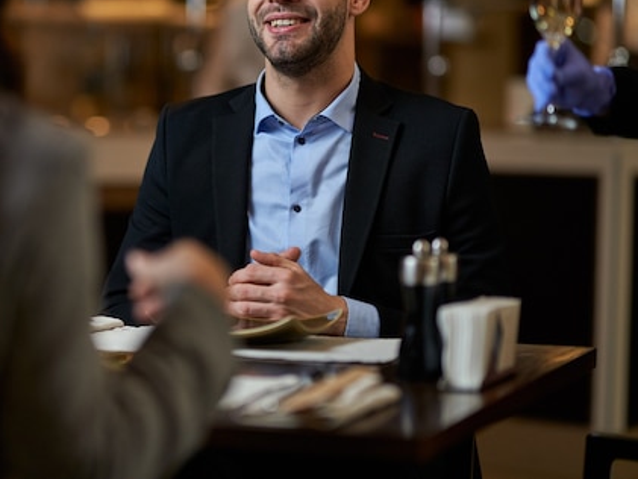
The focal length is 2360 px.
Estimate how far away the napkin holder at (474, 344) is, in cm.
232.8
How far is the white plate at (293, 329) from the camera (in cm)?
252.6
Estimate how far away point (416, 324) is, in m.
2.373
